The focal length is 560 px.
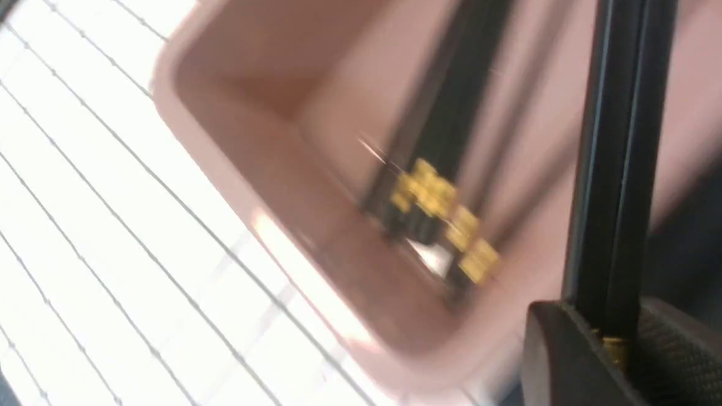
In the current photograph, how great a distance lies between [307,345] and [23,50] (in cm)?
41.1

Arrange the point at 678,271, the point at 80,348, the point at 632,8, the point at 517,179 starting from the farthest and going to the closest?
the point at 80,348
the point at 517,179
the point at 678,271
the point at 632,8

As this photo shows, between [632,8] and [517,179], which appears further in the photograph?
[517,179]

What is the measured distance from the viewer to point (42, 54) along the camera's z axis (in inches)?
20.56

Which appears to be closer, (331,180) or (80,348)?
(331,180)

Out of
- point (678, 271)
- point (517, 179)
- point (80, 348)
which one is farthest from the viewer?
point (80, 348)

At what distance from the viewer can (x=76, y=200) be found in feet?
1.499

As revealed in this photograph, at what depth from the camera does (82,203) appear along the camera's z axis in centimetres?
45.3

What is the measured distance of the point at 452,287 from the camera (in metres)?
0.312

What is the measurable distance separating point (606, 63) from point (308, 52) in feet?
0.925

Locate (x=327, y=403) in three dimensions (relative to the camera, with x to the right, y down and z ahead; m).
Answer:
(-0.019, 0.118, 0.331)

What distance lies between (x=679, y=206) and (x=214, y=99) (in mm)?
254

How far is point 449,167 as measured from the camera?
13.00 inches

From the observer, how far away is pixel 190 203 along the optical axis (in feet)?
1.357

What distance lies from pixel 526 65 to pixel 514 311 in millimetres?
173

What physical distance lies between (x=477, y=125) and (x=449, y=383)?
0.549ft

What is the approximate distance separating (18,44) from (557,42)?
492 millimetres

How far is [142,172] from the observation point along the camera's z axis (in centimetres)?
43.8

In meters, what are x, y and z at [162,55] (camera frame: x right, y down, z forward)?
(-0.112, -0.084, 0.322)

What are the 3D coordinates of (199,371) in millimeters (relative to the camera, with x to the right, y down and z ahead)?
(-105, 111, 370)

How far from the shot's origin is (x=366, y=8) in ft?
1.192

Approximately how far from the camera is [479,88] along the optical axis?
0.334m
